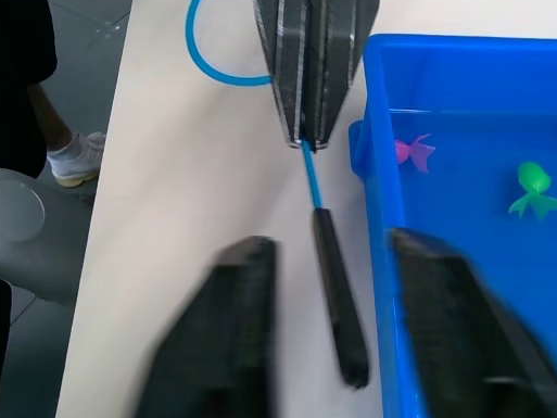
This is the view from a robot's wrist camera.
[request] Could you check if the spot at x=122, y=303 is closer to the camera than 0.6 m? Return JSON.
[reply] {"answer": true}
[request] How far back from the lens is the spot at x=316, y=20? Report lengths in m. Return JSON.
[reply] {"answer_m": 0.107}
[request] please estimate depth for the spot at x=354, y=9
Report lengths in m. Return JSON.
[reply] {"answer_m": 0.106}
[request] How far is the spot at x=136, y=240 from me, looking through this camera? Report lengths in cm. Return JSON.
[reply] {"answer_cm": 28.4}
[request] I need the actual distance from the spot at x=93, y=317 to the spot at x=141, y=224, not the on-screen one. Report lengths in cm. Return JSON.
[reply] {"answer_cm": 6.5}
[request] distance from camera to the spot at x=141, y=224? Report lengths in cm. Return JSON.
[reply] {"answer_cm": 29.0}
